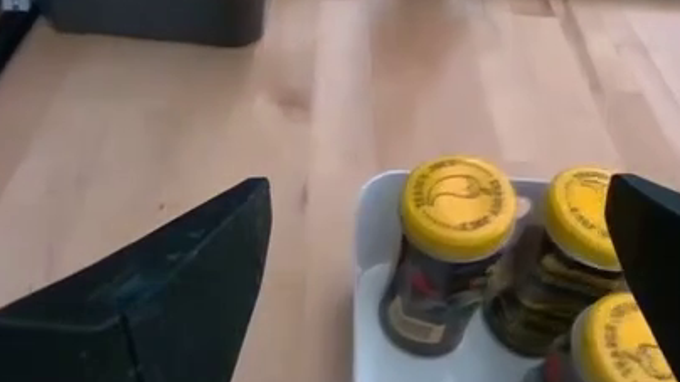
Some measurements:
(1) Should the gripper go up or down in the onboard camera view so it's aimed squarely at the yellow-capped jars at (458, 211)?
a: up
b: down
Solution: b: down
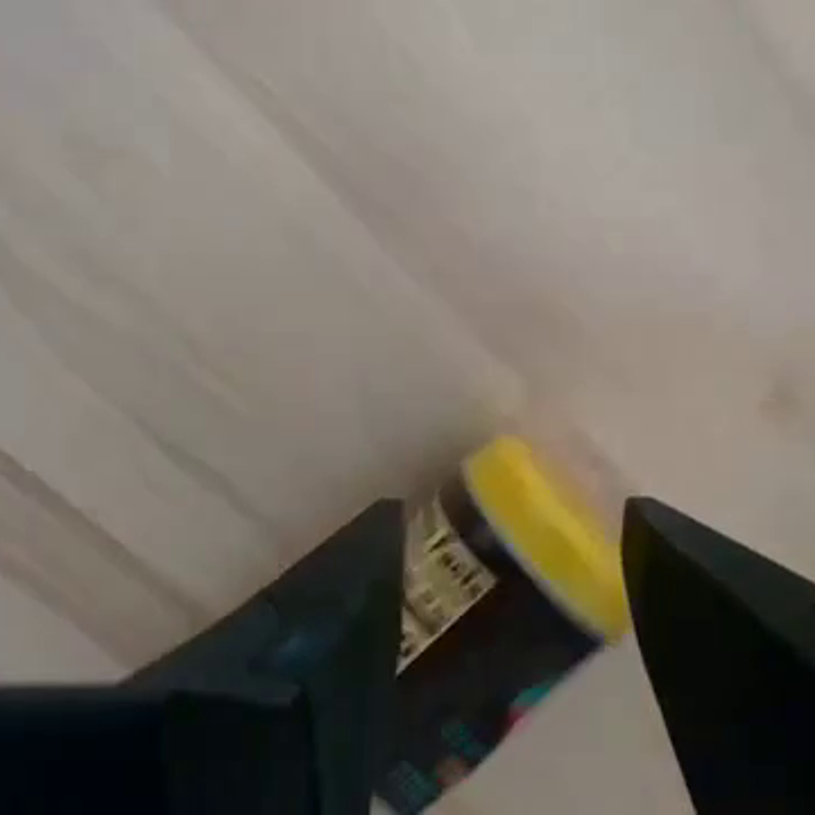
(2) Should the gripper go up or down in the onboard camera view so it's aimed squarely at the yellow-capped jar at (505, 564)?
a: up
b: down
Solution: b: down
